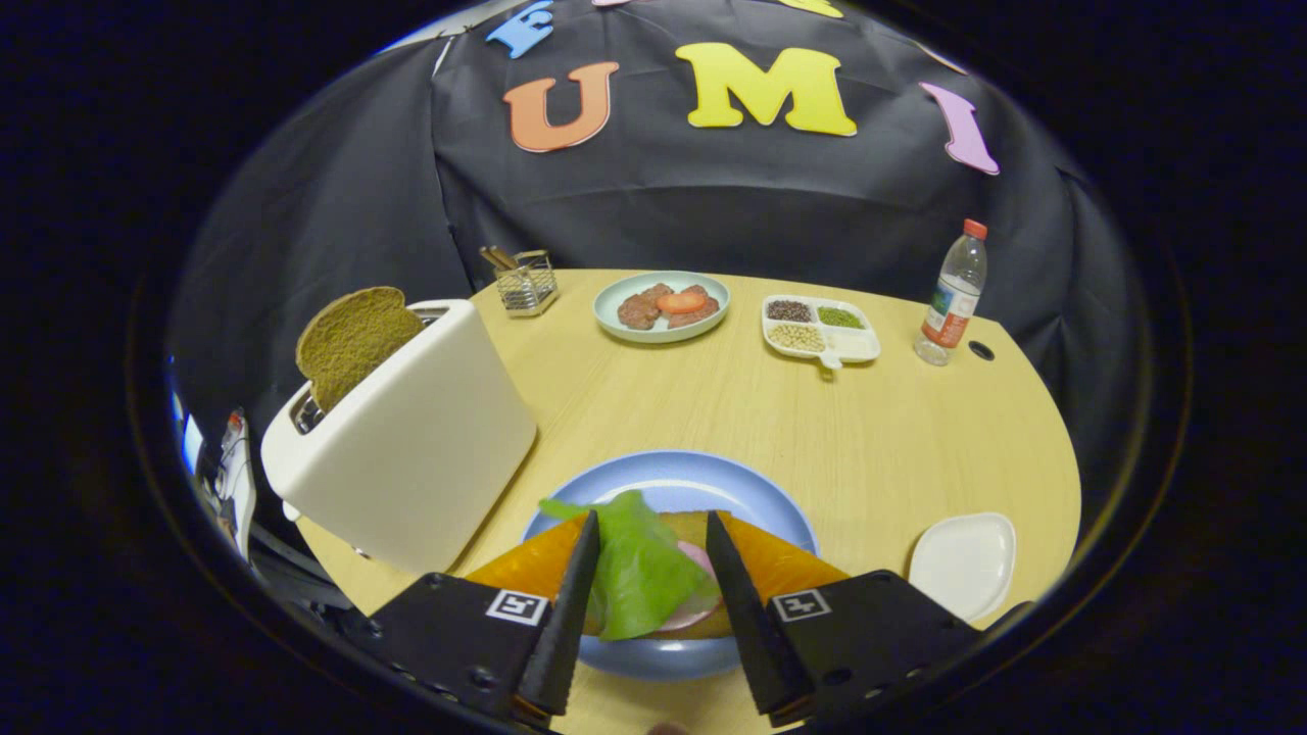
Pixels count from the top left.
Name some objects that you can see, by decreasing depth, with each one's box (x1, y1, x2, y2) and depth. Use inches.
metal wire basket: [494, 250, 558, 316]; 19.2 in
brown meat patty: [618, 283, 673, 331]; 18.5 in
tomato slice: [656, 292, 707, 313]; 18.3 in
white divided tray: [761, 295, 881, 370]; 14.7 in
blue plate: [523, 450, 819, 681]; 9.9 in

